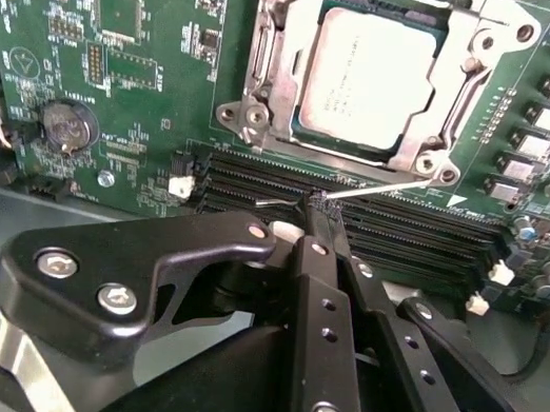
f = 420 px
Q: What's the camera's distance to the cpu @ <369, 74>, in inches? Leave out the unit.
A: 5.7
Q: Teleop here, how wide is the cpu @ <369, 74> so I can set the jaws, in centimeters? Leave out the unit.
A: 4.3
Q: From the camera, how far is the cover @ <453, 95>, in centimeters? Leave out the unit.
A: 14.7
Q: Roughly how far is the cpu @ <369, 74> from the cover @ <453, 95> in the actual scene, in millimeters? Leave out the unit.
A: 31
